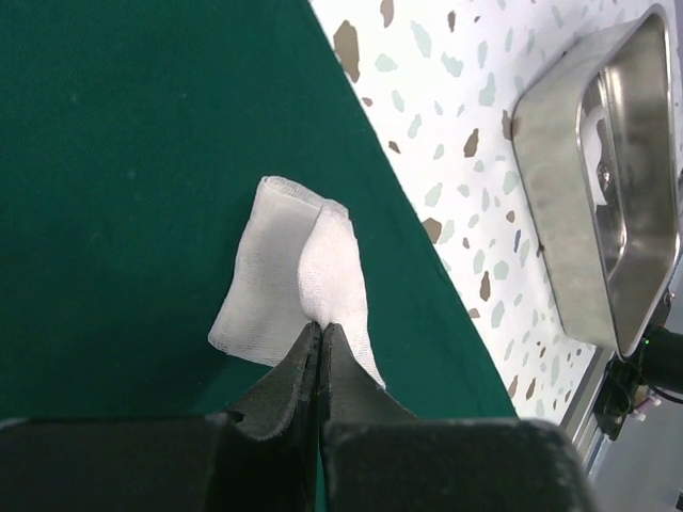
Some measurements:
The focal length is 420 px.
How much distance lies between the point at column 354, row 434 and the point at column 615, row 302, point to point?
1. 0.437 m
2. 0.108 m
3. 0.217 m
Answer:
1
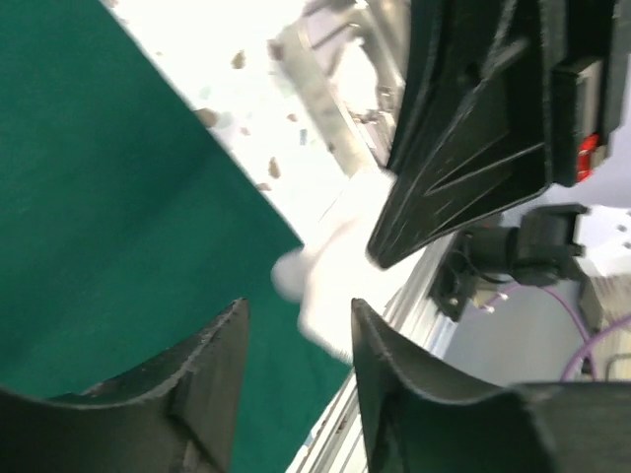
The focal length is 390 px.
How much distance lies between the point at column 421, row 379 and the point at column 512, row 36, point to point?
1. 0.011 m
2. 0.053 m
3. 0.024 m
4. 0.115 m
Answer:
4
